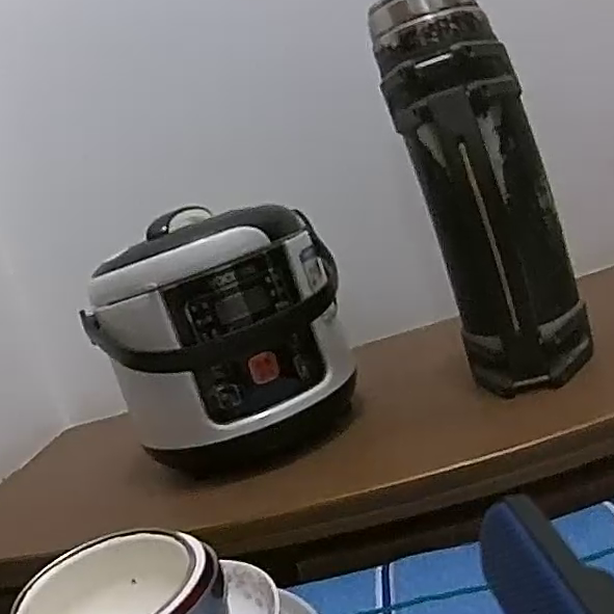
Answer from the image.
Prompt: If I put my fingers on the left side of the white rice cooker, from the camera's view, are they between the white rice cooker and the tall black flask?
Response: no

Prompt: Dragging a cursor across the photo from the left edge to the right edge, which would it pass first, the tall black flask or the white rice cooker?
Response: the white rice cooker

